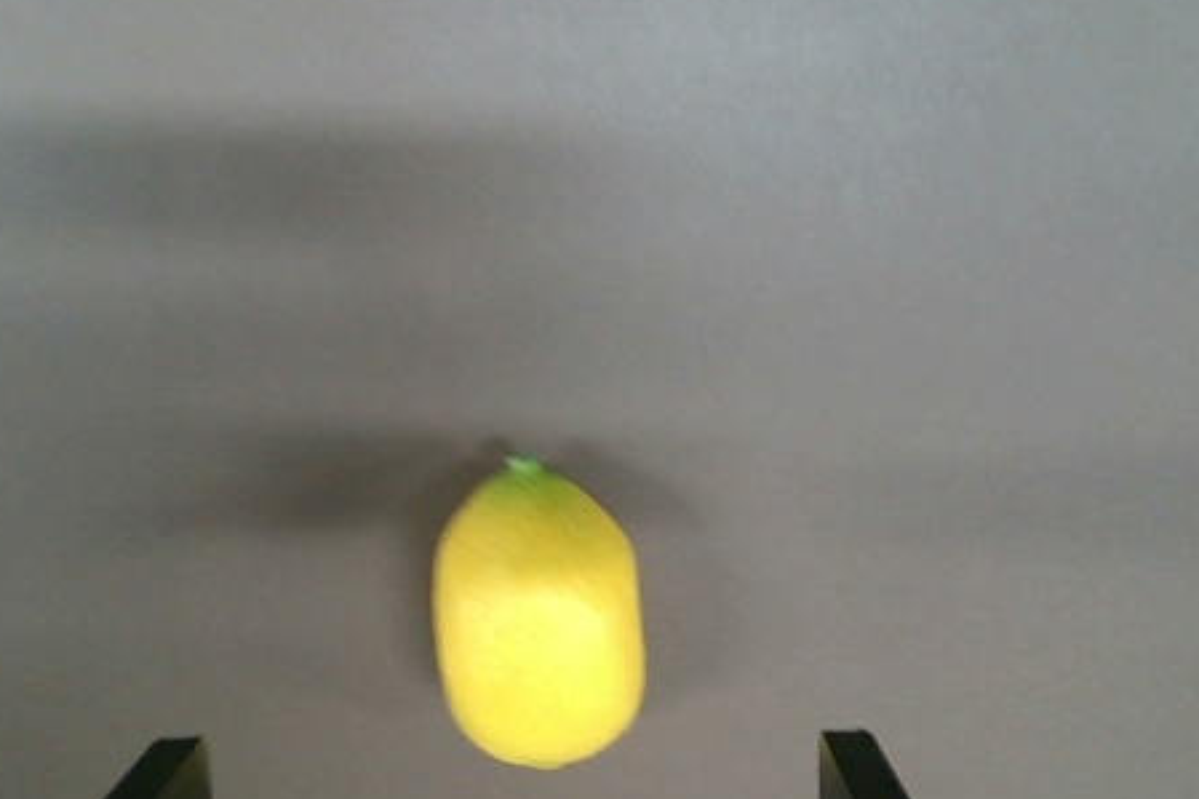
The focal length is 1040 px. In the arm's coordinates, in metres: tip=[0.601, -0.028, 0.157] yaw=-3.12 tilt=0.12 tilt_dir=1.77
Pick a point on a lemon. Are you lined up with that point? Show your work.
Lemon: at (535, 618)
Going straight down, the gripper lands at: (533, 458)
Error right in the picture: about 0.000 m
Error up in the picture: about -0.029 m
Picture right, in the arm's axes = (cos(yaw), sin(yaw)) = (cos(-3.12), sin(-3.12)) = (-1.000, -0.022)
Picture up, in the arm's axes = (-sin(yaw), cos(yaw)) = (0.022, -1.000)
Move = error right * picture right + error up * picture up = 0.000 * (-1.000, -0.022) + (-0.029) * (0.022, -1.000) = (-0.001, 0.029) m
Target = tip + move = (0.601, -0.028) + (-0.001, 0.029) = (0.600, 0.001) m
Length of the move = sqrt((-0.001)^2 + 0.029^2) = 0.029 m
Lined up (within 0.02 m)? 0.029 >= 0.02, so no
